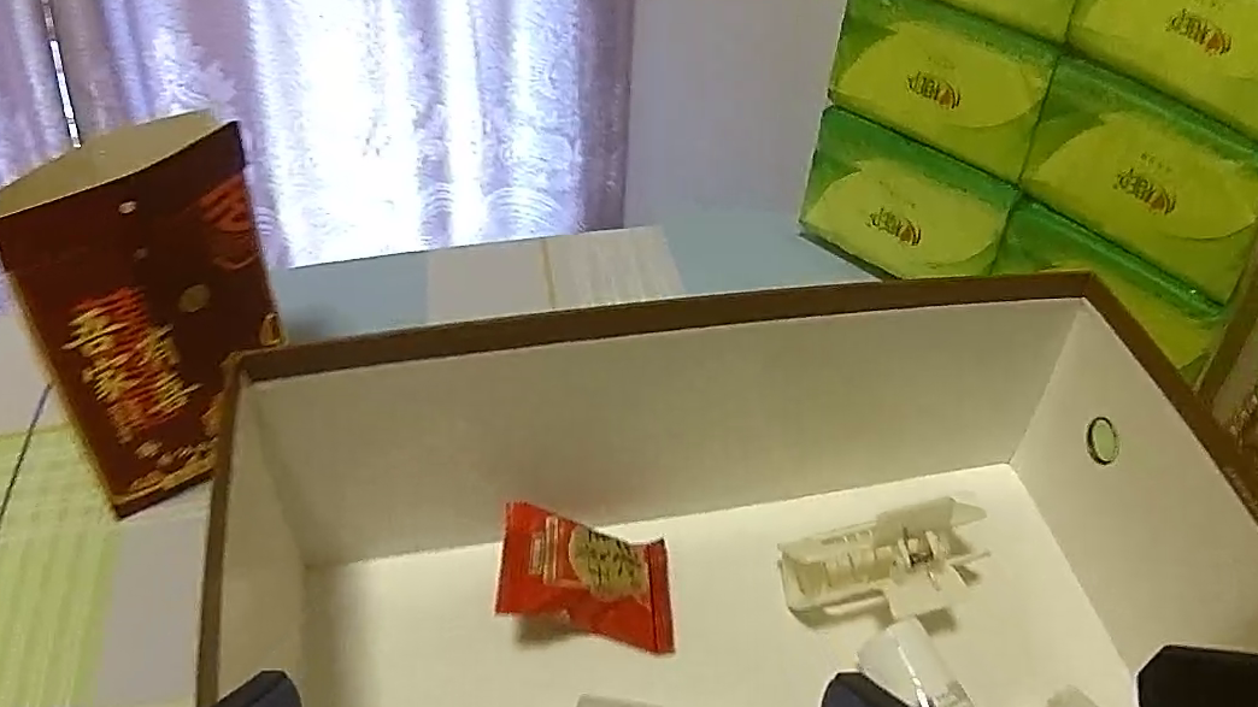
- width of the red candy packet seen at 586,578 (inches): 1.5
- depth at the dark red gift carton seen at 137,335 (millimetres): 317
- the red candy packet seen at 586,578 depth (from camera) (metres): 0.324
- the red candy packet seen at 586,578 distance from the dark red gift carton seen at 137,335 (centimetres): 19.5
